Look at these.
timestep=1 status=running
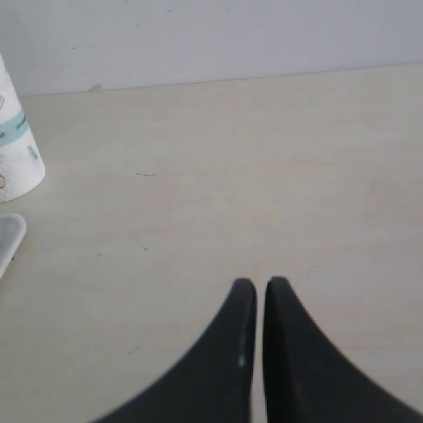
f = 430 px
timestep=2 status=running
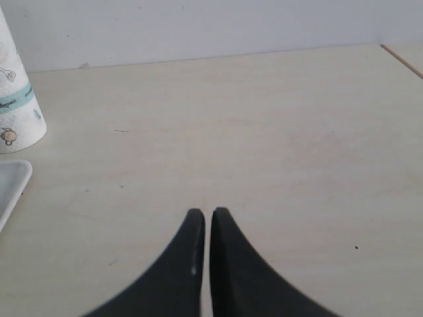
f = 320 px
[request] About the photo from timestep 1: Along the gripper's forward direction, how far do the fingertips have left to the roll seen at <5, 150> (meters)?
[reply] 0.313 meters
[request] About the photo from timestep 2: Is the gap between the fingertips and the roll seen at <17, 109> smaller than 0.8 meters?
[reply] yes
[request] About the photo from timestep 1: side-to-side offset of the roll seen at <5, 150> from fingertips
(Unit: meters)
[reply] left: 0.245 meters
